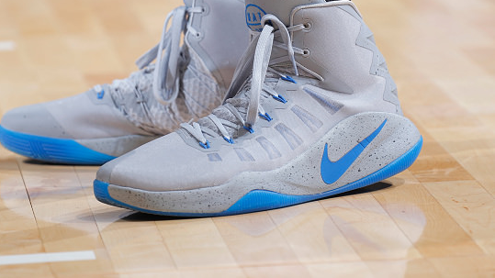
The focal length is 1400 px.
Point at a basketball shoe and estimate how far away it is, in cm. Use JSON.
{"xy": [278, 119], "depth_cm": 132.0}
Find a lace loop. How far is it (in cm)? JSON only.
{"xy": [168, 57], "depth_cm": 148.1}
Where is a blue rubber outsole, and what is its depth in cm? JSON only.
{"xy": [270, 195], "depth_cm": 130.1}
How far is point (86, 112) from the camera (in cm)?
148.0
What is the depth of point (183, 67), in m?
1.48
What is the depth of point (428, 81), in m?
1.75
